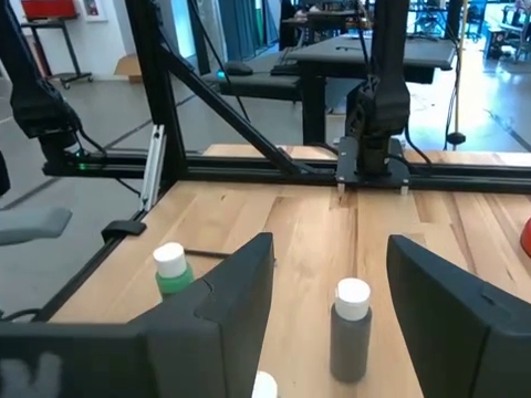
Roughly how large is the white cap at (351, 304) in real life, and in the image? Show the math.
Physical size ≈ 3.1 cm
Endpoints: (350, 319), (354, 279)
Size in the image = √((354 - 350)² + (319 - 279)²) = 40 px
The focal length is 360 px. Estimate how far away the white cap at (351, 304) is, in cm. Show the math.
Distance from the camera = focal length · physical size / size in the image = 360 · 3.1 / 40 = 27.9 cm
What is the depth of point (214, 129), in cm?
317.9
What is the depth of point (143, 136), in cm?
326.5
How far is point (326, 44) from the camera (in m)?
1.185
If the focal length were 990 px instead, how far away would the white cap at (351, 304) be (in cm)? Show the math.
Distance from the camera = focal length · physical size / size in the image = 990 · 3.1 / 40 = 76.7 cm
